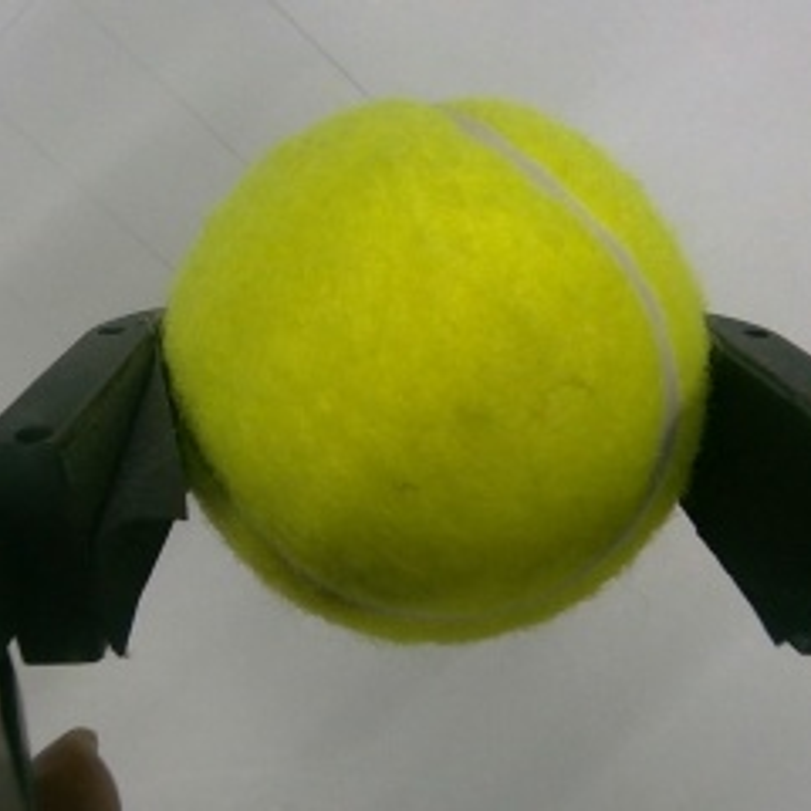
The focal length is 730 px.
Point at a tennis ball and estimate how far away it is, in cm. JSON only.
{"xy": [434, 329], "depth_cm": 7.5}
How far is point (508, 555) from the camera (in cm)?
7.9
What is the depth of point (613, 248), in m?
0.081
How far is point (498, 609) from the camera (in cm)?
8.4
